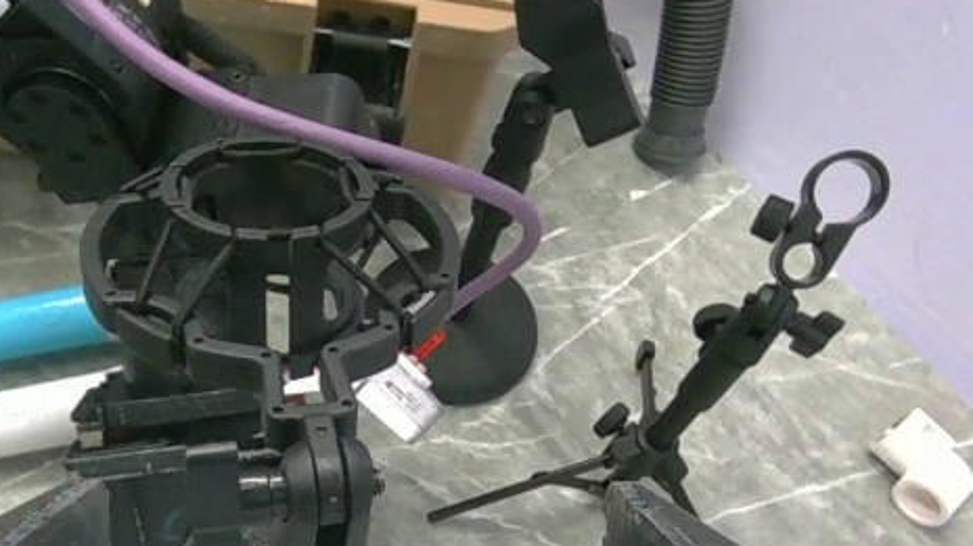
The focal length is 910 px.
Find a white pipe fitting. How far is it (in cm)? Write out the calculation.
Location: (915, 448)
Opposite edges: (892, 500), (953, 439)
Apparent span = √((953 − 892)² + (500 − 439)²) = 86 px
Real span ≈ 5.1 cm
Depth = focal length × real span ÷ apparent span = 910 × 5.1 ÷ 86 = 54.0 cm
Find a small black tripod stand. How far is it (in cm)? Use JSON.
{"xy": [737, 329], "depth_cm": 37.9}
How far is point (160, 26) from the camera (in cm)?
32.6
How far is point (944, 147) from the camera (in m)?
0.57
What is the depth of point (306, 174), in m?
0.25
